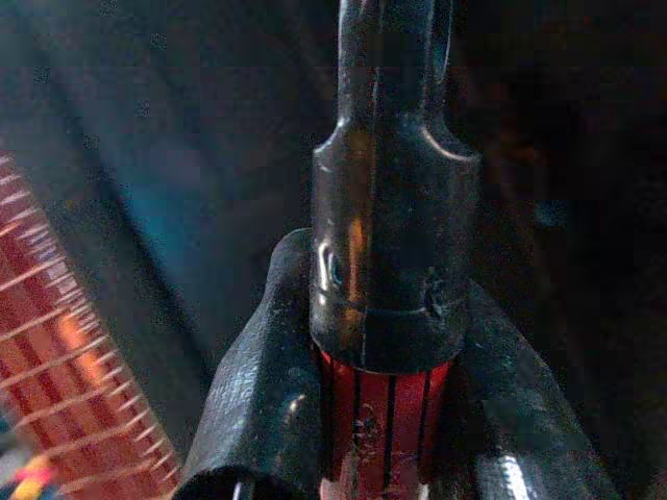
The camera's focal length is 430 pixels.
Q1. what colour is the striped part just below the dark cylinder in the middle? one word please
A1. red

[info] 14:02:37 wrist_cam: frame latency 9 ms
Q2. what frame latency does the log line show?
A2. 9 ms

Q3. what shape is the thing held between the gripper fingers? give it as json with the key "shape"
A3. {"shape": "cylinder"}

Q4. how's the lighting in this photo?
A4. dim, mostly in shadow

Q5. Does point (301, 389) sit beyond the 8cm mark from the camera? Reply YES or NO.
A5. NO.

